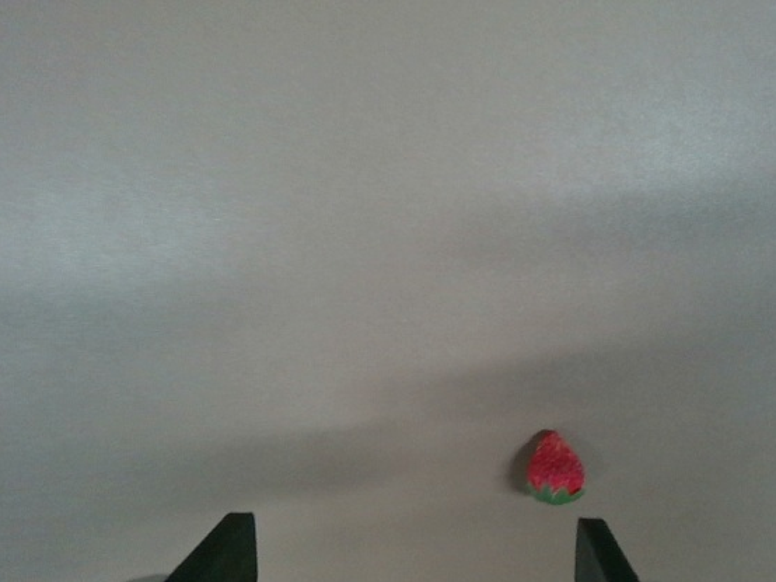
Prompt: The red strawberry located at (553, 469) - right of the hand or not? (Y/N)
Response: Y

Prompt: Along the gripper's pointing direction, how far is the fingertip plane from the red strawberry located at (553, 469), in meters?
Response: Around 0.112 m to go.

